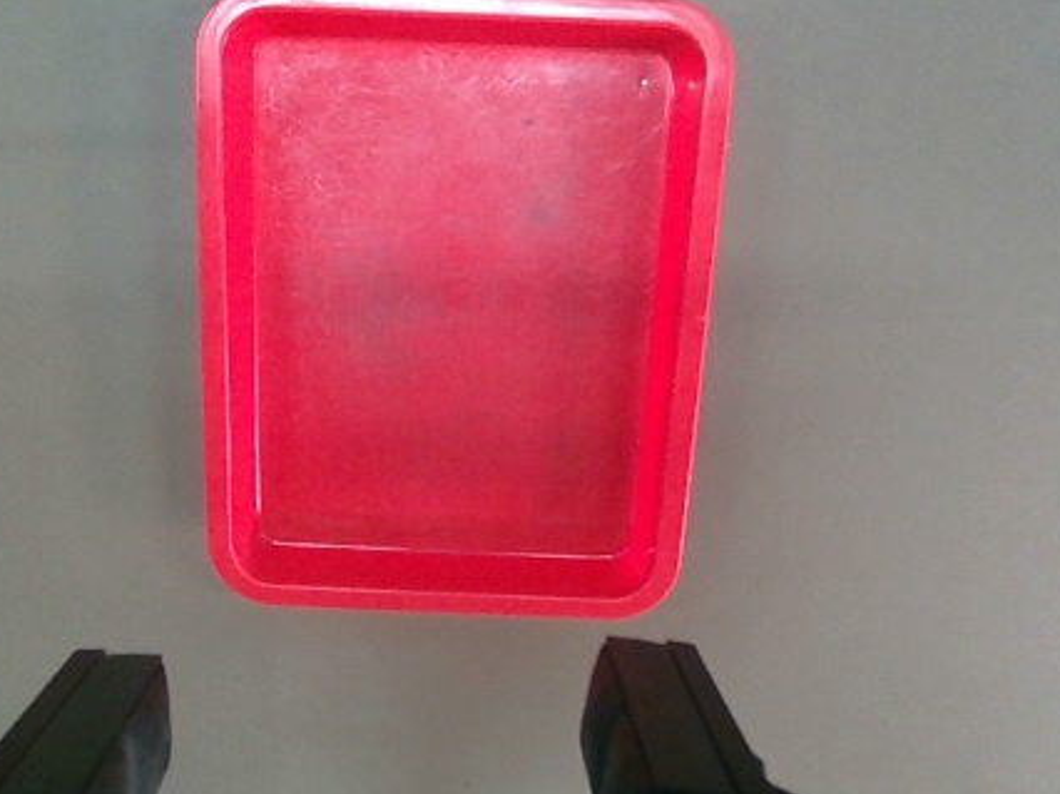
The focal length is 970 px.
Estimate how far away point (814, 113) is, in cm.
50.4
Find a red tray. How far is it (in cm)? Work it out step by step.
Position in the image: (459, 187)
Edges: (201, 292), (706, 309)
Span in the image = sqrt((706 - 201)**2 + (309 - 292)**2) = 505 px
Real span ~ 26.4 cm
Depth = focal length * real span / span in the image = 970 * 26.4 / 505 = 50.7 cm
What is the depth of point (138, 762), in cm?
15.7
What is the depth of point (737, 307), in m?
0.530
